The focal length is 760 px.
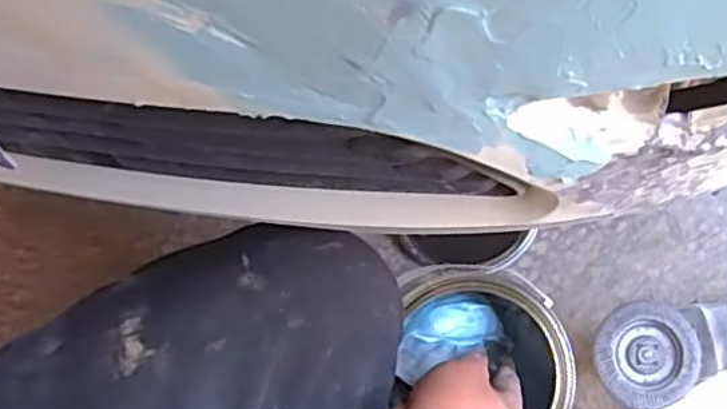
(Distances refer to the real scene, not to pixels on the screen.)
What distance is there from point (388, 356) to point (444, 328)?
0.096m

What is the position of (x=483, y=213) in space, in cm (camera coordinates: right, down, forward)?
(7.1, 0.5, 43.8)

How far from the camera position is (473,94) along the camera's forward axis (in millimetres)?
293

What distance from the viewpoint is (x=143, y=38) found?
0.285 meters

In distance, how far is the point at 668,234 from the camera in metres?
0.711

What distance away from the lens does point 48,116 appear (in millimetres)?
404

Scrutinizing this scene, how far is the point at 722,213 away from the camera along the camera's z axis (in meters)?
0.703

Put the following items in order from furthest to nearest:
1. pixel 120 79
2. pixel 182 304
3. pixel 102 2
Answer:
pixel 182 304
pixel 120 79
pixel 102 2

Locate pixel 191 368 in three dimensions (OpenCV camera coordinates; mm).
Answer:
(-95, 94, 469)

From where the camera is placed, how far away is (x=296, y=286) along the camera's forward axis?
1.622 ft

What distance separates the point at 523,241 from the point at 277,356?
34.7 cm

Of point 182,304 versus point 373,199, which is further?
point 182,304

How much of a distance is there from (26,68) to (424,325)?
37.2 cm

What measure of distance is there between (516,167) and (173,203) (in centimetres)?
22.7

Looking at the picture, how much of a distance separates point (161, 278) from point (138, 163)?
0.365 feet

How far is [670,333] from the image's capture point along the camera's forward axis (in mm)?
609

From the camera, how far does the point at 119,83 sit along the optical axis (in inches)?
12.59

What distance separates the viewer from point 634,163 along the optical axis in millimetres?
359

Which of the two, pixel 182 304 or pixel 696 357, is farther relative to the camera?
pixel 696 357

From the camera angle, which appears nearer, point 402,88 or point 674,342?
point 402,88

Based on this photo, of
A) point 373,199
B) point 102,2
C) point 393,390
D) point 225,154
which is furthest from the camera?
point 393,390

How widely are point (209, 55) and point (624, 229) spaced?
540 mm

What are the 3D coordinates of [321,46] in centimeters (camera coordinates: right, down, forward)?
(-1.3, -5.6, 27.3)
